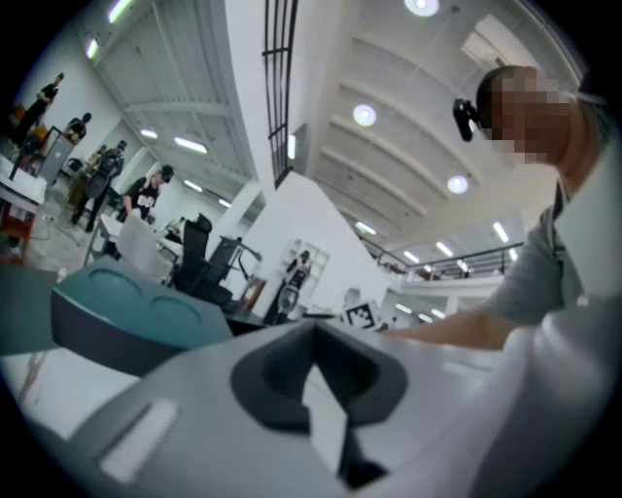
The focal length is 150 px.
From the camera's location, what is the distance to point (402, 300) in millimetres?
6597

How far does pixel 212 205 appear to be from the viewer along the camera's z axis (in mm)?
5166

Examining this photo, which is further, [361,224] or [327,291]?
[361,224]

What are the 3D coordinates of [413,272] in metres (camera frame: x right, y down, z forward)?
(4.360, 1.019, 5.550)

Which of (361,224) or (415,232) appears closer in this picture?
(415,232)

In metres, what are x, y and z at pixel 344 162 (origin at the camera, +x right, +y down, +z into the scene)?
(1.337, -3.581, 5.493)

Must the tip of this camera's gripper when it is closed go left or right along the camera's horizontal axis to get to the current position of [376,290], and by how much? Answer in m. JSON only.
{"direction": "right", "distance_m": 1.734}

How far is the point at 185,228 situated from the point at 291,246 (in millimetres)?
2378

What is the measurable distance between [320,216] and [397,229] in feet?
19.644

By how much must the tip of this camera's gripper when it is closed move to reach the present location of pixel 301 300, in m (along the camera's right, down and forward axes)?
(-0.241, 1.079, 3.042)

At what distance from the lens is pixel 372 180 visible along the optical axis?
18.599 ft

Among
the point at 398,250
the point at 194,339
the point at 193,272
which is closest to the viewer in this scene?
the point at 194,339

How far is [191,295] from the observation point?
1.054 metres

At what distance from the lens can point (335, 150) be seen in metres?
5.418

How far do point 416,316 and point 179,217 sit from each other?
1228.9 centimetres

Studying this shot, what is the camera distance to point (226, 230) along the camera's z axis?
247.1cm

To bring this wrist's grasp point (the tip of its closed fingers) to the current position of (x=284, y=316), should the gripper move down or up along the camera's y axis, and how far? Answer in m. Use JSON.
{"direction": "down", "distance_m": 1.197}

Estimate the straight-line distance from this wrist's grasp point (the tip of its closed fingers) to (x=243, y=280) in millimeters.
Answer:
2309

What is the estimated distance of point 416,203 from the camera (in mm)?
5626

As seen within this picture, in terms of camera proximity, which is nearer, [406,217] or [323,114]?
[323,114]

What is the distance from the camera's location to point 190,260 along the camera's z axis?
1191mm

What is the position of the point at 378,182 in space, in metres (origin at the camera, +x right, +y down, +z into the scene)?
(2.774, -2.803, 5.527)

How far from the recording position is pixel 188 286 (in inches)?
41.36

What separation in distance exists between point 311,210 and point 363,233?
5.958 meters

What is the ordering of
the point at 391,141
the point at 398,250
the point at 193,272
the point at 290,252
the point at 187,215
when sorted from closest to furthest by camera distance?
the point at 193,272
the point at 290,252
the point at 391,141
the point at 187,215
the point at 398,250

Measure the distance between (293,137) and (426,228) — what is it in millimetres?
6705

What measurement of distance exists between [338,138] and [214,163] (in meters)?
4.496
